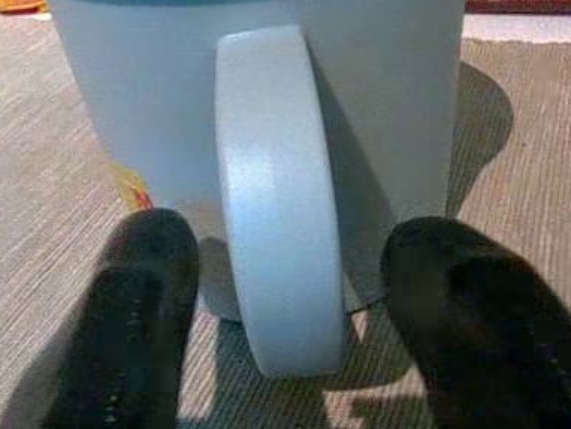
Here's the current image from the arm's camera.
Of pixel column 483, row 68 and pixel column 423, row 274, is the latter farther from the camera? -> No
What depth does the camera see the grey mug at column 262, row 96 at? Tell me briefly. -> Estimated at 7.9 cm.
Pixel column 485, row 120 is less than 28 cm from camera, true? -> Yes
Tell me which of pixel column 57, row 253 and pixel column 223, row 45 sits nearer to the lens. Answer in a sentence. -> The nearer one is pixel column 223, row 45.
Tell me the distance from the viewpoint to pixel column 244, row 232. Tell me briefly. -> Maybe 7.3 cm.
